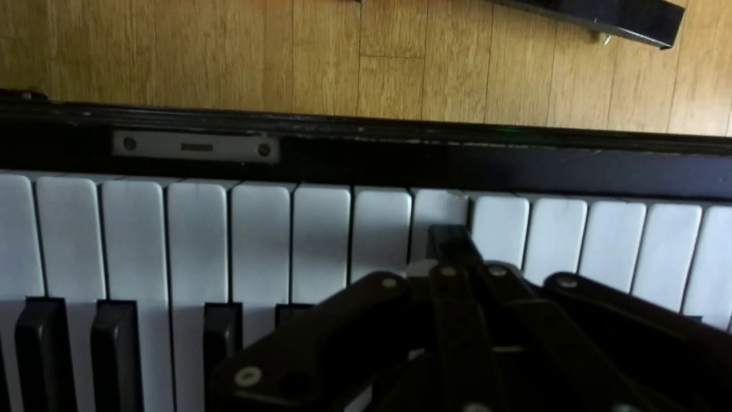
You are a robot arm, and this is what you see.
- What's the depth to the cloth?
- The camera can't see the cloth from here.
- Does this frame include the black keys?
- yes
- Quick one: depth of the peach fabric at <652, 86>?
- There isn't a peach fabric in this view.
- What's the range from the camera to point <276, 253>?
- 16.4 cm
- depth of point <450, 160>
- 17.8 cm
- If you stretched a string from point <691, 313> straight to the pale plate at <195, 147>, how long would it be?
- 22.0 cm
